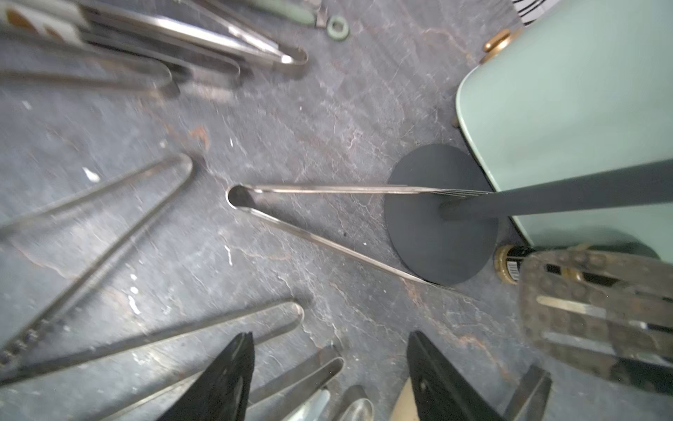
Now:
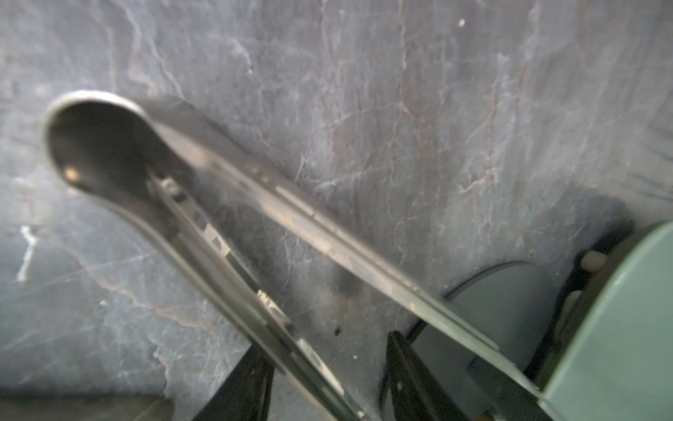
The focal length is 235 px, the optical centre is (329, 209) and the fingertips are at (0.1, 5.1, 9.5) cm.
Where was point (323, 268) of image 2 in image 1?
[316, 210]
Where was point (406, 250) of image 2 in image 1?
[346, 183]
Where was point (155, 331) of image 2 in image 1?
[274, 267]
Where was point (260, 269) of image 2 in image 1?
[294, 224]
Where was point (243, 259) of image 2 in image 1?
[286, 223]
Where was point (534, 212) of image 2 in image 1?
[396, 128]
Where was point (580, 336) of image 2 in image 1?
[479, 153]
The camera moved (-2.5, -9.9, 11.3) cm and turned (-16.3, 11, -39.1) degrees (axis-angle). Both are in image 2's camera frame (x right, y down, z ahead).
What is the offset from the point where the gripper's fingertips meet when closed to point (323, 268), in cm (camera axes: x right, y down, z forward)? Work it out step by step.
Match in image 1: (316, 210)
Lens distortion: small
With the camera's turn undone = (316, 210) rotated by (16.3, -11, 39.1) degrees = (297, 121)
Disparity in y = 121 - 268 = -147 px
Pixels from centre = 121 - 209 = -88 px
Depth = (focal length * move down - pixels from centre * move ahead) / disparity = (235 * (-9.9) - (-88) * 11.3) / (-147) = (-2326.5 - (-994.4)) / (-147) = -1332.1 / (-147) = 9.1 cm
Right of the camera: about -0.2 cm
Down from the camera: about 2.1 cm
Offset = (right, down, depth) - fingertips = (-0.2, 2.1, 9.1) - (0.1, 5.1, 9.5) = (-0.3, -3.0, -0.4) cm
Would closing now pinch that exact spot? no
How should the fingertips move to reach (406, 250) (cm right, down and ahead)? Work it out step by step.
Match in image 1: (346, 183)
Lens distortion: small
With the camera's turn undone = (346, 183) rotated by (16.3, -11, 39.1) degrees = (340, 119)
Disparity in y = 119 - 250 = -131 px
Pixels from centre = 119 - 209 = -90 px
Depth = (focal length * move down - pixels from centre * move ahead) / disparity = (235 * (-9.9) - (-90) * 11.3) / (-131) = (-2326.5 - (-1017)) / (-131) = -1309.5 / (-131) = 10.0 cm
Right of the camera = (x - centre x) * depth / focal length = (406 - 329) * 10.0 / 235 = 3.3 cm
Down from the camera = (y - centre y) * depth / focal length = (250 - 209) * 10.0 / 235 = 1.7 cm
Offset = (right, down, depth) - fingertips = (3.3, 1.7, 10.0) - (0.1, 5.1, 9.5) = (3.2, -3.4, 0.5) cm
Would closing now pinch that exact spot? no
